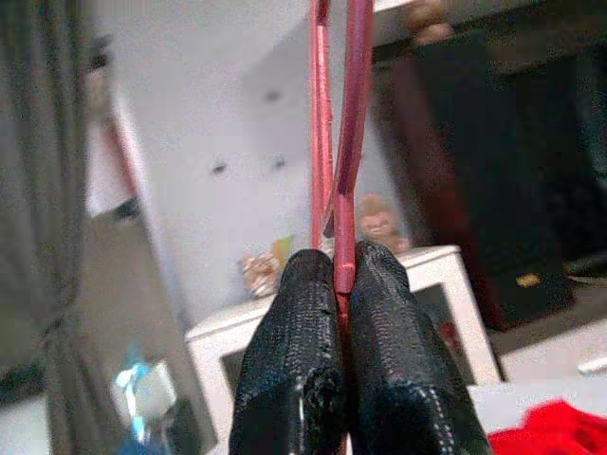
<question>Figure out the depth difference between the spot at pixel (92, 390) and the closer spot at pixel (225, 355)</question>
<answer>roughly 16.0 centimetres</answer>
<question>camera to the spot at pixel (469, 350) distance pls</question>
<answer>roughly 96.5 centimetres</answer>
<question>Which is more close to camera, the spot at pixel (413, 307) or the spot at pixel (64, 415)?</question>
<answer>the spot at pixel (413, 307)</answer>
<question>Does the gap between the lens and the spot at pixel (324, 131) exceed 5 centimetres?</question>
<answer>yes</answer>
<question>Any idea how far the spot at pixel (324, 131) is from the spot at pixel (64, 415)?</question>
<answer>roughly 132.8 centimetres</answer>
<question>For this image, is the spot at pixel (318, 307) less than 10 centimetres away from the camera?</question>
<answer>yes</answer>
